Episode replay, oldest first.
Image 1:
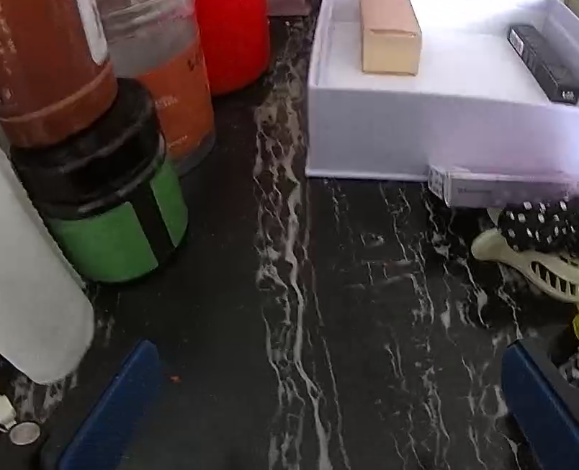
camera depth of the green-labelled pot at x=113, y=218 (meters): 0.18
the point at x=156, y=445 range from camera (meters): 0.16
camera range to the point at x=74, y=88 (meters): 0.15
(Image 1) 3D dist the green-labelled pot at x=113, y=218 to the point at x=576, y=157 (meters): 0.25
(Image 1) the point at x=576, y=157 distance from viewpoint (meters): 0.22
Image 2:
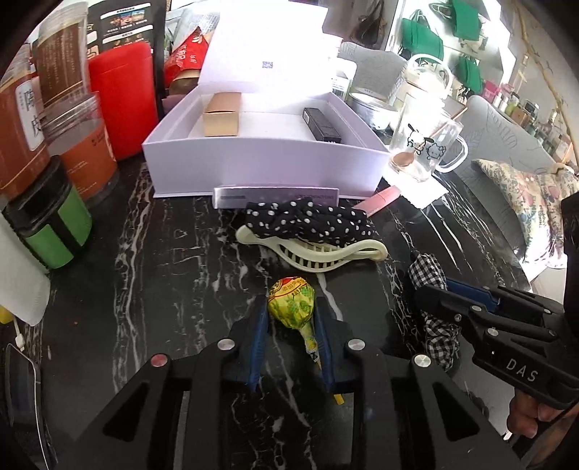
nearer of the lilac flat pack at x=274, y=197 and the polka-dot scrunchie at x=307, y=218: polka-dot scrunchie
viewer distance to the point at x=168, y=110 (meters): 0.31
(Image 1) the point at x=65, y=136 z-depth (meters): 0.16
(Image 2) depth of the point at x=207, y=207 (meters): 0.18
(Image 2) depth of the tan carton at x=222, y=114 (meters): 0.23
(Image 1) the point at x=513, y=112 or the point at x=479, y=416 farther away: point at x=513, y=112
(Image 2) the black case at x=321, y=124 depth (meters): 0.28
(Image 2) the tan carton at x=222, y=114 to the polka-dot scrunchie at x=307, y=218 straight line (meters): 0.20
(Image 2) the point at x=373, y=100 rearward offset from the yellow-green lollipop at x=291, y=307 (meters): 0.25
